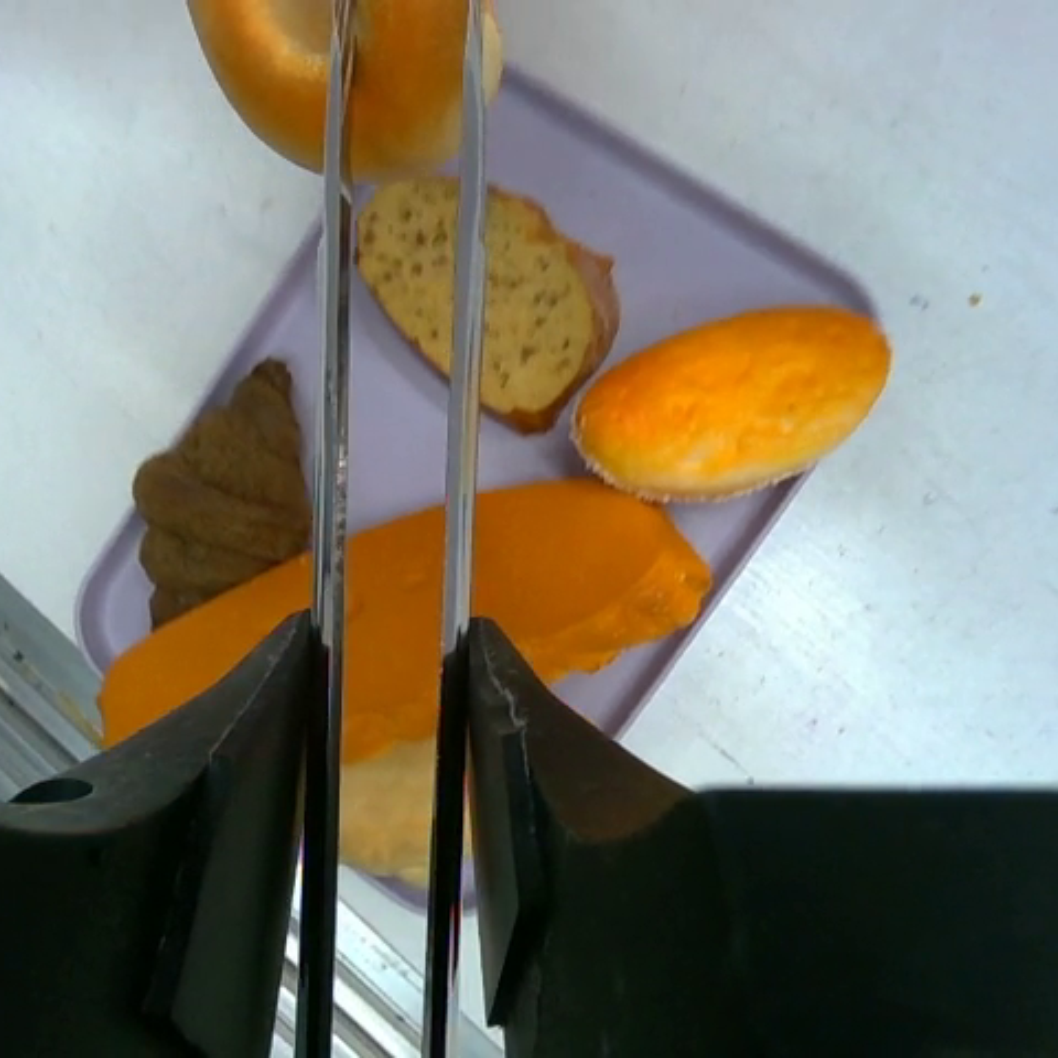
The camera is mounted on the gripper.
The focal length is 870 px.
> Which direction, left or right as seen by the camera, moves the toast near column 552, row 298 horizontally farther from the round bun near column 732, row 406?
left
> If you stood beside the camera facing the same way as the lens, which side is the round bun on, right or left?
right
